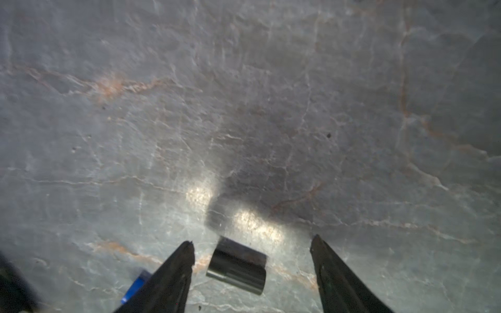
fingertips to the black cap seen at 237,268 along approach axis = 0.2 in
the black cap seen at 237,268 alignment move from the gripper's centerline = left 0.4 in, then down 0.9 in
